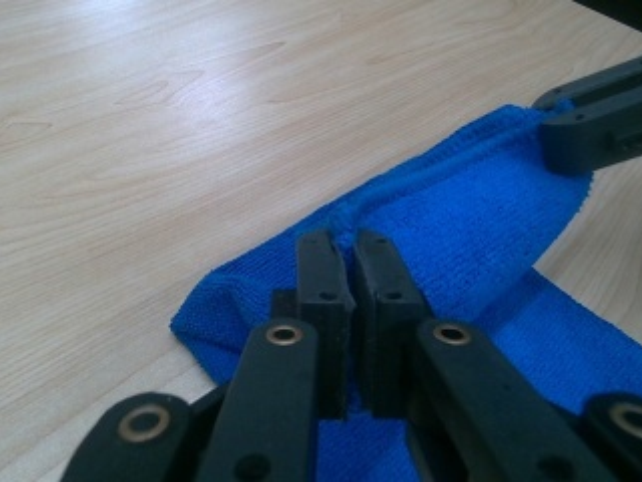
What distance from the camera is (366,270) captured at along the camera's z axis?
0.087 meters

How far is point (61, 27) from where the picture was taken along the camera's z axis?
288 mm

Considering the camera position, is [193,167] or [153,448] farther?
[193,167]

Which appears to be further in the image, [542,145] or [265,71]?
[265,71]

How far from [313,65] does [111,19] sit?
150mm

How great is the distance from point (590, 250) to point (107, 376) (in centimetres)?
24.2

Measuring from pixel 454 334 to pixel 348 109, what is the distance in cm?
23.2

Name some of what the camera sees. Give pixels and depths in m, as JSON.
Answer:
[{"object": "cloth", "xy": [474, 223], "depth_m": 0.125}]

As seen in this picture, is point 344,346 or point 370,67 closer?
point 344,346

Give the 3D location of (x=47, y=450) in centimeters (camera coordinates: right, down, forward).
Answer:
(-9.2, 7.0, 13.9)

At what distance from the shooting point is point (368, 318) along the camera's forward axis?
8.1cm

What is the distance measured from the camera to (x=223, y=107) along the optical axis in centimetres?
26.2

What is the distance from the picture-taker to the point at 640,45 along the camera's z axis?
0.411m

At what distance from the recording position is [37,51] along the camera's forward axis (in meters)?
0.268

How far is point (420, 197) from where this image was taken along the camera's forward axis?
12.8 cm

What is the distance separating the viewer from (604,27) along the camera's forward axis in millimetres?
424

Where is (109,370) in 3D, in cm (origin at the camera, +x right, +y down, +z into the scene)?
(-8.0, 4.9, 15.9)

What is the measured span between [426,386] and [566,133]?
119 mm
